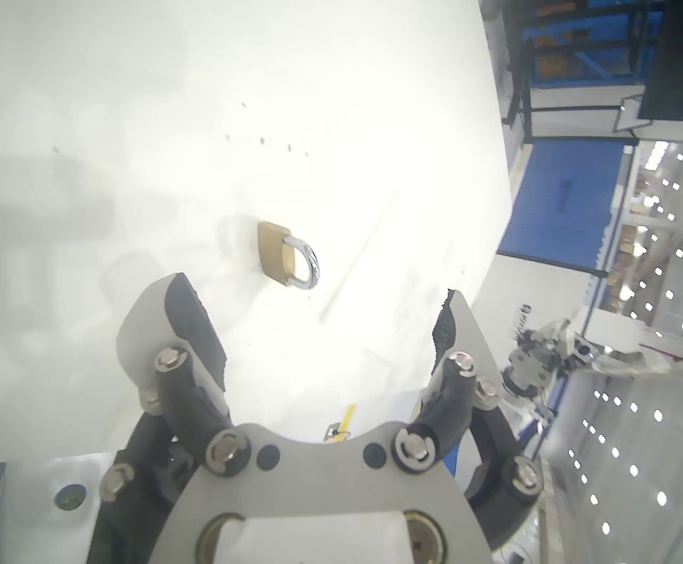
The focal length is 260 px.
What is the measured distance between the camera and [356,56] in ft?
0.685

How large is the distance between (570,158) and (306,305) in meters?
3.775

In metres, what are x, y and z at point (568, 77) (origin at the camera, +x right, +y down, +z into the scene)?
(1.945, -1.679, 1.860)

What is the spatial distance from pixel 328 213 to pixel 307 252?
0.298 ft

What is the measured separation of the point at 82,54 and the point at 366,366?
42.2 centimetres

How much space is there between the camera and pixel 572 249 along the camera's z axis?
249.1 cm

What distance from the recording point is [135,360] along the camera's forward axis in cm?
7.8

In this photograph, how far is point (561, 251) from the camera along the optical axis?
8.367 ft

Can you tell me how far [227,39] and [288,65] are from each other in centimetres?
4.5

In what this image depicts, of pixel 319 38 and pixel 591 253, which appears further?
pixel 591 253

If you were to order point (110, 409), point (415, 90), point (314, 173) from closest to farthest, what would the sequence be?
point (110, 409), point (314, 173), point (415, 90)

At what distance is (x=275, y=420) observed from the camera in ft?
0.950

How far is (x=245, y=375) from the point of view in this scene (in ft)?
0.778

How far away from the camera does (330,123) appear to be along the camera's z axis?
0.213 metres

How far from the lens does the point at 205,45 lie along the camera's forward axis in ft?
0.449

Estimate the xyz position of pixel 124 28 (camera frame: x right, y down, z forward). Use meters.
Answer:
(-0.103, -0.125, 0.110)

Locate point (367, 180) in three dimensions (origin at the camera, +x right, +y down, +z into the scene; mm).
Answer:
(38, -107, 266)

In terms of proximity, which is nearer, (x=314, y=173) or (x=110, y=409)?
(x=110, y=409)

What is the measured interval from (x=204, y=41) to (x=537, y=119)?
3.627 m

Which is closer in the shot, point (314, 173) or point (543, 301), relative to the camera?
point (314, 173)

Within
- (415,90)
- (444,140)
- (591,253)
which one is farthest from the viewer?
(591,253)

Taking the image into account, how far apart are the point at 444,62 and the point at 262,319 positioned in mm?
371

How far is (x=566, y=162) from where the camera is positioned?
102.98 inches
